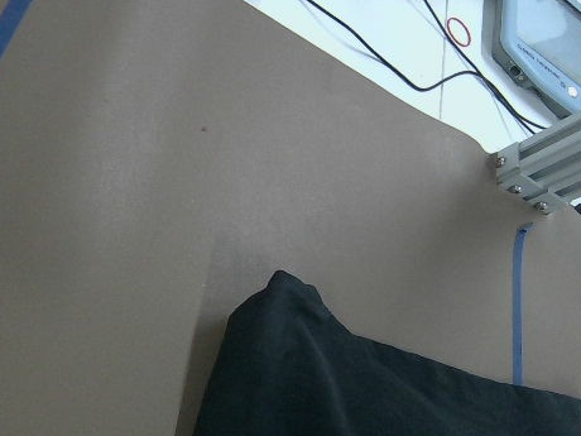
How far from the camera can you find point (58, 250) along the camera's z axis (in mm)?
281

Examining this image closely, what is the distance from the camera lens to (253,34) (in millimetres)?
409

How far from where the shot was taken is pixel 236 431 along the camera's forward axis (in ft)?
0.950

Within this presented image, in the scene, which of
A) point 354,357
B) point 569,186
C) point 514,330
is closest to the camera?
point 354,357

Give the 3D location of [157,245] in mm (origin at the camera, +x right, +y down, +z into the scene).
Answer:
(-72, 15, 312)

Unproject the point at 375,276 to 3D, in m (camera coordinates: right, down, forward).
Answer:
(0.056, 0.039, 0.393)

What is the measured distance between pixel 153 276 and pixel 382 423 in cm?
15.6

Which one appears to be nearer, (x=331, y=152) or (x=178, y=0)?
(x=178, y=0)

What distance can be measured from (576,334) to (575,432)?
0.096 meters

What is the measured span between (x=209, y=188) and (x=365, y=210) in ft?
0.392

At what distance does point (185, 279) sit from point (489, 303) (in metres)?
0.246

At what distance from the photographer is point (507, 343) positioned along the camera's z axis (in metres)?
0.443

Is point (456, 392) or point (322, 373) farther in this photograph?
point (456, 392)

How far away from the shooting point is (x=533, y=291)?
1.575ft

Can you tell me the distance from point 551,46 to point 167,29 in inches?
25.68

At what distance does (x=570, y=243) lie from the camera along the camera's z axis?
0.532 m

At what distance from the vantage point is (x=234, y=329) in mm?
307

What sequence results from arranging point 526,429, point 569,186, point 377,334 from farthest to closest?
point 569,186
point 526,429
point 377,334

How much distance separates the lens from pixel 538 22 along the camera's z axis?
0.847 metres

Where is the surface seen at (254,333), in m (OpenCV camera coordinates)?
(-0.019, 0.060, 0.303)

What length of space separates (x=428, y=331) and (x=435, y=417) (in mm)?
62

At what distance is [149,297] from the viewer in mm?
299
